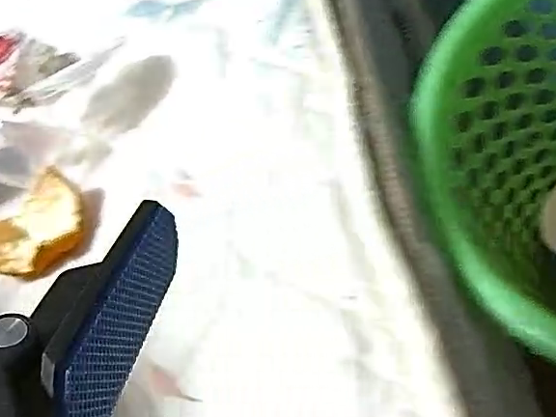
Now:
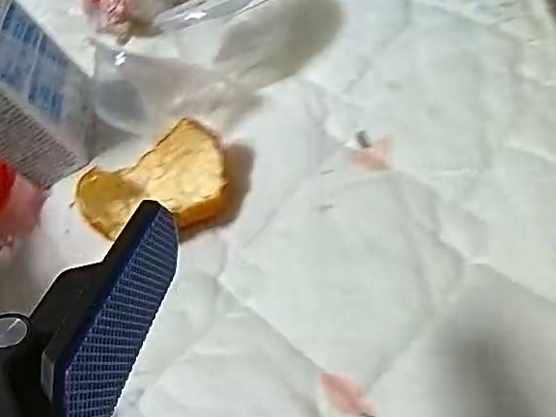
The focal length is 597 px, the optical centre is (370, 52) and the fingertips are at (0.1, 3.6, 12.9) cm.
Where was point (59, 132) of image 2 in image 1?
out of view
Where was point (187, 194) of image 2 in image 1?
[57, 231]
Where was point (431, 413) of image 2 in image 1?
[227, 390]
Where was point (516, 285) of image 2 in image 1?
[291, 282]
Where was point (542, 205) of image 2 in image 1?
[314, 215]
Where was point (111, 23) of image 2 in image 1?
[3, 97]
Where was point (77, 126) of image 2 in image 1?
out of view
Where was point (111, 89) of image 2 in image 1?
[1, 153]
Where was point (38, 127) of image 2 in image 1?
out of view
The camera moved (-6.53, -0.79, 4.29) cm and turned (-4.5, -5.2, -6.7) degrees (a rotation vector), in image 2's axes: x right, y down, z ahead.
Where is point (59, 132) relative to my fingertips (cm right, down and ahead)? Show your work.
Same point in image 1: out of view, so can't triangulate
Depth by eye ≈ 26.9 cm
Right of the camera ≈ -15.6 cm
Down from the camera ≈ 4.0 cm
From the fingertips = (right, down, depth) - fingertips = (-15.6, 4.0, 26.9) - (0.1, 3.6, 12.9) = (-15.7, 0.4, 14.0) cm
If I closed now, would that point be between the fingertips? no
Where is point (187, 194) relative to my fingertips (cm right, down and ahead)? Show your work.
Same point in image 1: (57, 231)
Lens distortion: too large to triangulate
Depth by eye ≈ 23.0 cm
Right of the camera ≈ -7.4 cm
Down from the camera ≈ 5.8 cm
From the fingertips = (right, down, depth) - fingertips = (-7.4, 5.8, 23.0) - (0.1, 3.6, 12.9) = (-7.5, 2.2, 10.1) cm
If I closed now, would that point be between the fingertips? no
